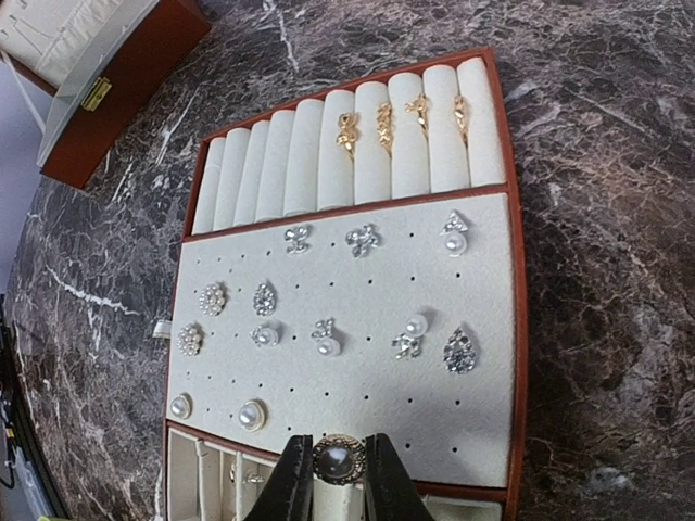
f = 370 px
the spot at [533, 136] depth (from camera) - 13 cm
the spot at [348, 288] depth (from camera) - 12 cm
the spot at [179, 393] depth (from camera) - 15 cm
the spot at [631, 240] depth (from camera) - 10 cm
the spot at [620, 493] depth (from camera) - 8 cm
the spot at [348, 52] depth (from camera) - 19 cm
